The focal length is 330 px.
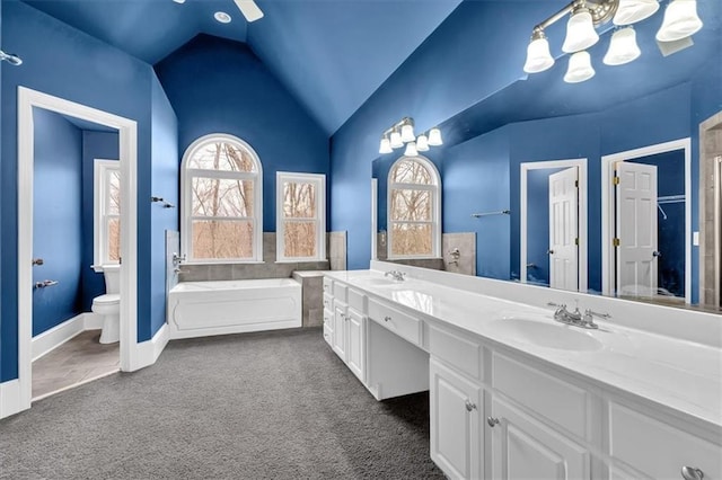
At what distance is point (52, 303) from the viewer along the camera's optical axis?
11.0 feet

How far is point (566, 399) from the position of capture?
0.90 metres

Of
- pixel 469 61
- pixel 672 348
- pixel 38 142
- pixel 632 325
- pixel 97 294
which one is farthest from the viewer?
pixel 97 294

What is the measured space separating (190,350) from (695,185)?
379 cm

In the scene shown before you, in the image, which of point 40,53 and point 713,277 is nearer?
point 713,277

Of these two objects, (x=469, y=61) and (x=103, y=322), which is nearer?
(x=469, y=61)

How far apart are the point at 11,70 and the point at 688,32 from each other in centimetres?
352

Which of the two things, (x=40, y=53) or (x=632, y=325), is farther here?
(x=40, y=53)

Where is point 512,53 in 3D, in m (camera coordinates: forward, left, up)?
(1.71, -0.80, 0.98)

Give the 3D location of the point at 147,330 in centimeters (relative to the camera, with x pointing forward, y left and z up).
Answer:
(291, 191, -81)

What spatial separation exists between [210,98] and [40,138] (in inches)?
70.5

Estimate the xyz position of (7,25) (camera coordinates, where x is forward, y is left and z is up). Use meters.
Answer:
(2.10, 2.27, 1.38)

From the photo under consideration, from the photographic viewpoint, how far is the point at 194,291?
12.0 feet

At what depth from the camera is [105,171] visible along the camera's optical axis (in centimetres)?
402

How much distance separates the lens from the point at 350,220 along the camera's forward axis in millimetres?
3990

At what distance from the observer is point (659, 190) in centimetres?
115

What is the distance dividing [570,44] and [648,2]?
232mm

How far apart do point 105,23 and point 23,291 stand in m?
2.06

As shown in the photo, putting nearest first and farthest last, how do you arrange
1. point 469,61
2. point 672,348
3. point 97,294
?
point 672,348, point 469,61, point 97,294

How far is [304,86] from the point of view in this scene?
4.14 m

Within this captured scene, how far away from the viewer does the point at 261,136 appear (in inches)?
177

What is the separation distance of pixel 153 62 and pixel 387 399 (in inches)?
142

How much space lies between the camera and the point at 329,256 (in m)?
4.79
